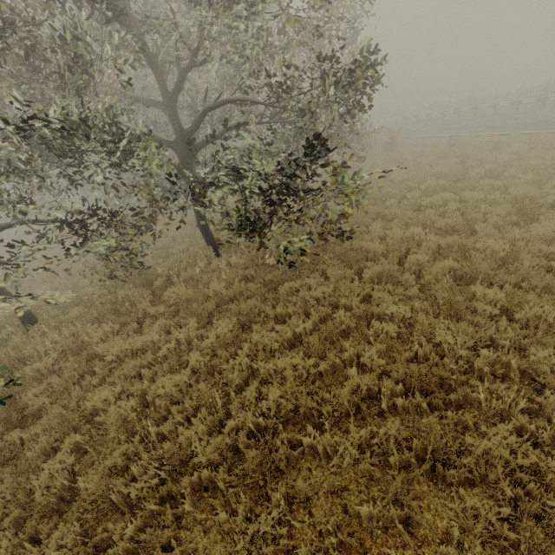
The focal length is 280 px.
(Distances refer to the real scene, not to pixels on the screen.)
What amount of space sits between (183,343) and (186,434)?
280 centimetres

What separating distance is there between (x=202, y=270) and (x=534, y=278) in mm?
8821

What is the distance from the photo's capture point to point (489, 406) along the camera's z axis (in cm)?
382

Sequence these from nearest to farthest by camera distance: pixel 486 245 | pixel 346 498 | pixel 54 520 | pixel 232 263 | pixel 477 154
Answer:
1. pixel 346 498
2. pixel 54 520
3. pixel 486 245
4. pixel 232 263
5. pixel 477 154

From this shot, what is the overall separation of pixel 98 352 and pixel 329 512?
5665 millimetres

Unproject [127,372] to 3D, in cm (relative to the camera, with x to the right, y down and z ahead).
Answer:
(-304, 193, 564)

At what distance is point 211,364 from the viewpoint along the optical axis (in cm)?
589

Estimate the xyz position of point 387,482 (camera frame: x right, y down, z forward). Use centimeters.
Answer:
(125, 233, 315)

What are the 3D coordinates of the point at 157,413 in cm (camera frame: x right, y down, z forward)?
(-207, 233, 477)

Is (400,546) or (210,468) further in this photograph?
(210,468)

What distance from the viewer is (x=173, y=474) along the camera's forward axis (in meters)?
4.02

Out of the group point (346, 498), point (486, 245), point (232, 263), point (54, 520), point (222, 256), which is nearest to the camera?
point (346, 498)

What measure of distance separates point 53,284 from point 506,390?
1485 centimetres

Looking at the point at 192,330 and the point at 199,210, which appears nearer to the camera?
the point at 199,210

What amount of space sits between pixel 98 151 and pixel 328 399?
597 centimetres

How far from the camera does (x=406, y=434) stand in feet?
11.3

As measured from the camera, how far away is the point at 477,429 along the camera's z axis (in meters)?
3.64

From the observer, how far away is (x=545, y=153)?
1171 cm

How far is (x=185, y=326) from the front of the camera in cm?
719

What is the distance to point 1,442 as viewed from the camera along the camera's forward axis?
470 centimetres

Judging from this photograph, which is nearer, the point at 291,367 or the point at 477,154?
the point at 291,367

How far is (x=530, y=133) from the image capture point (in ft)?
51.5
